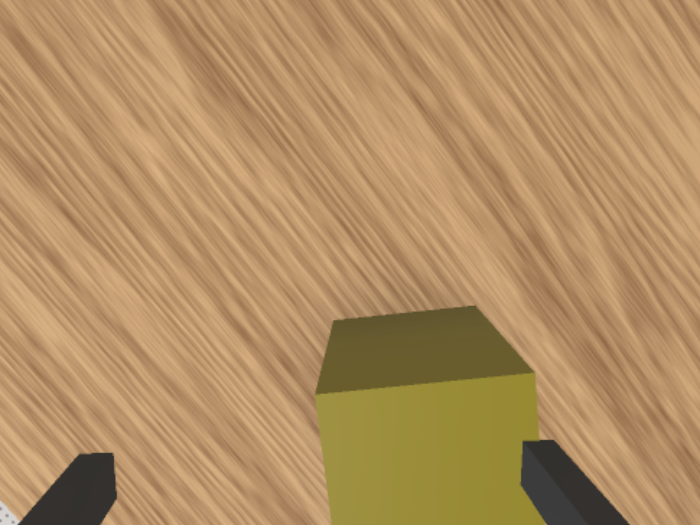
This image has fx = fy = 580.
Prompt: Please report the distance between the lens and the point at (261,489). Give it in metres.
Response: ~0.248 metres.

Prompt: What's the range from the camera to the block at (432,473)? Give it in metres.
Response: ~0.155 metres.

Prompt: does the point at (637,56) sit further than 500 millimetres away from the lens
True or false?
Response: False.

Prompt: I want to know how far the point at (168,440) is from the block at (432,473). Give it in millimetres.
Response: ~137 millimetres.

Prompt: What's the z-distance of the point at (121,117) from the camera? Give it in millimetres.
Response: ~229 millimetres.

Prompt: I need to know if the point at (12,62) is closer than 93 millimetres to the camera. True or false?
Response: False.

